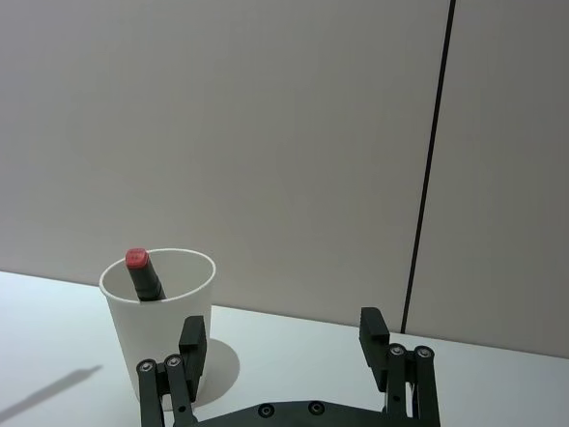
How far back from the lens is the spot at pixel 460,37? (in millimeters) 312 millimeters from the camera.
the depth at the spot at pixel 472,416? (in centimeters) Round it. Its depth is about 33 centimeters.
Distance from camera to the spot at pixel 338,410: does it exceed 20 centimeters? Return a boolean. False
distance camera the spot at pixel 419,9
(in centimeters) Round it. The spot at pixel 419,9 sits about 31 centimeters away.
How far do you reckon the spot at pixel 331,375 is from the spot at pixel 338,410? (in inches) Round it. Best guess: 11 inches.
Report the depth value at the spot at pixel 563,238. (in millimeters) Maybe 360 millimeters.
